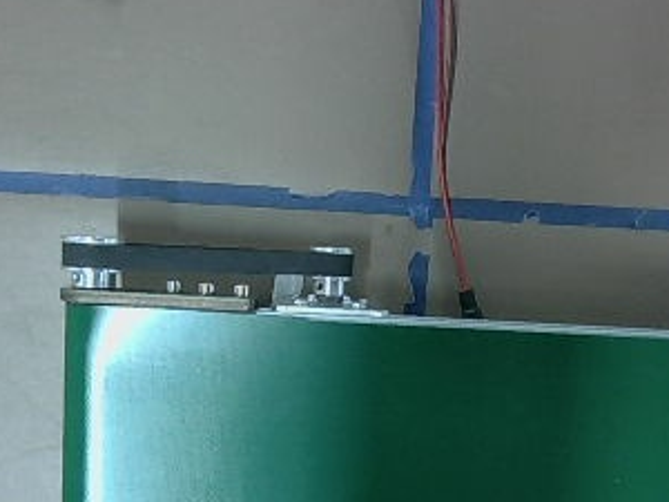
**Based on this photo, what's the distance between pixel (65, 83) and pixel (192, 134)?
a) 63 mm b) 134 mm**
a) 63 mm

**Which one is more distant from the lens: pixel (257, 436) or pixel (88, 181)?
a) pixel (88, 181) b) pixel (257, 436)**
a) pixel (88, 181)

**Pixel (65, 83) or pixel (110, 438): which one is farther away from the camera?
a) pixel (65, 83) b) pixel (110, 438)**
a) pixel (65, 83)

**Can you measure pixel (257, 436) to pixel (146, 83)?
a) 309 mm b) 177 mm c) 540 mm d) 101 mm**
b) 177 mm

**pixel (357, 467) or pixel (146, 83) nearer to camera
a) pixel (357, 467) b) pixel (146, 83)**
a) pixel (357, 467)

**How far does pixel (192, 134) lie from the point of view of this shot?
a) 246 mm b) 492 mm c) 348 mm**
b) 492 mm

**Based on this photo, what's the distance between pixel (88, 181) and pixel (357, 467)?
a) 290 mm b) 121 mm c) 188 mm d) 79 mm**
c) 188 mm

